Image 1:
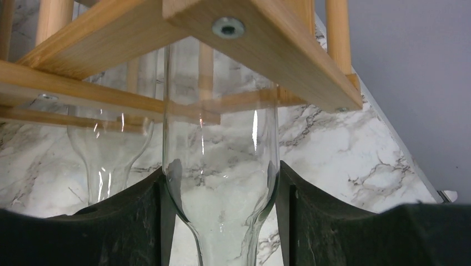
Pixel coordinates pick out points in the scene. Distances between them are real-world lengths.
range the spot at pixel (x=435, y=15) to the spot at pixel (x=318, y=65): 11 inches
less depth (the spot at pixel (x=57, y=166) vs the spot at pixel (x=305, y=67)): the spot at pixel (x=305, y=67)
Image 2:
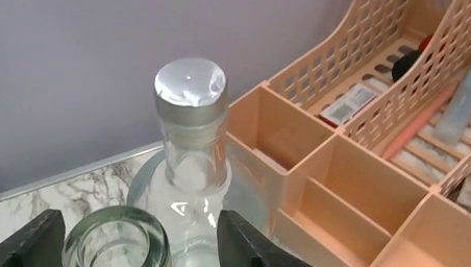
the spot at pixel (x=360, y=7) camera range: 19 inches
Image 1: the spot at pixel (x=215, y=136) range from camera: 5 inches
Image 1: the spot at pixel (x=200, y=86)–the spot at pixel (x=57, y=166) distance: 9 inches
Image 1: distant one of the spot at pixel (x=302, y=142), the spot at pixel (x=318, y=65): the spot at pixel (x=302, y=142)
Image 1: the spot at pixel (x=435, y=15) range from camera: 10 inches
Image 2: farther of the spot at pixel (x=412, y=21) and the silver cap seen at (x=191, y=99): the spot at pixel (x=412, y=21)
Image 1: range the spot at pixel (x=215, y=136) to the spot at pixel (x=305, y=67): 2 inches
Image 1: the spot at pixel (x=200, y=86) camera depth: 5 inches
